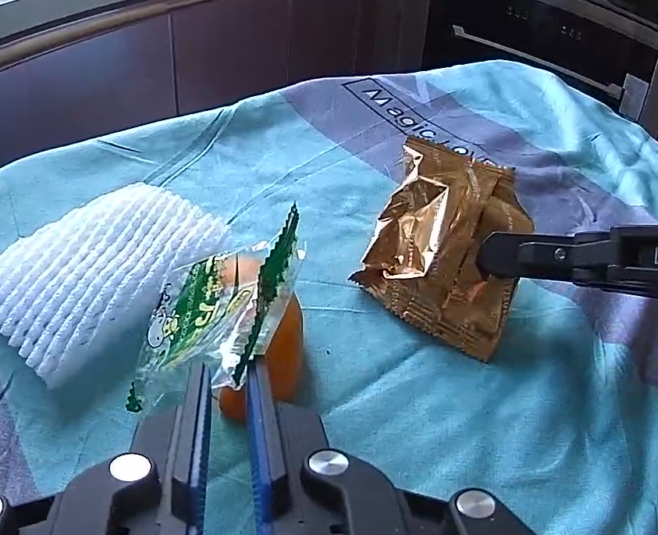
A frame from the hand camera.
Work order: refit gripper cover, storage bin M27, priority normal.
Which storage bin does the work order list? Bin M27
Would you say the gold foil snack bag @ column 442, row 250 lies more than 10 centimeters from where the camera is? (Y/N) Y
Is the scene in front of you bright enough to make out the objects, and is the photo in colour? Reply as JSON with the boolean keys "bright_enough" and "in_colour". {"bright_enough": true, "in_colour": true}
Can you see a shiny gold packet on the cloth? Yes, a shiny gold packet is lying on the cloth.
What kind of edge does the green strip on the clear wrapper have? The green strip has a jagged, zigzag edge.
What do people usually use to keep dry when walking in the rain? An umbrella or raincoat
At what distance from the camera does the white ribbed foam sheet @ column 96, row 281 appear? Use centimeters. Somewhere near 18.2 centimeters.
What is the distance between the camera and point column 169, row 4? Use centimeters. About 58.3 centimeters.
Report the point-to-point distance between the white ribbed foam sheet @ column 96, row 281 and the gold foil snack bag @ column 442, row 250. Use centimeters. ~15.0 centimeters
